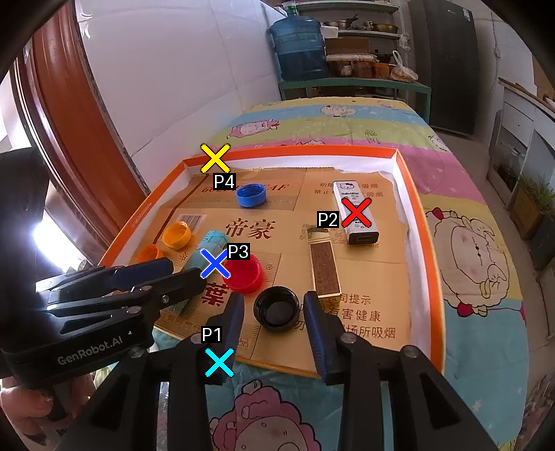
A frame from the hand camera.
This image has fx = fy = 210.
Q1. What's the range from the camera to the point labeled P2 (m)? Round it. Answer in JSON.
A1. {"estimate_m": 0.17}

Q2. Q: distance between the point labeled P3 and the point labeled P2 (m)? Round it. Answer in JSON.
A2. {"estimate_m": 0.13}

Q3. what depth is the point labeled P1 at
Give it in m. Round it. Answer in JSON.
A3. {"estimate_m": 0.07}

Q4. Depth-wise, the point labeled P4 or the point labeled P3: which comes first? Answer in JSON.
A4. {"estimate": "point labeled P3"}

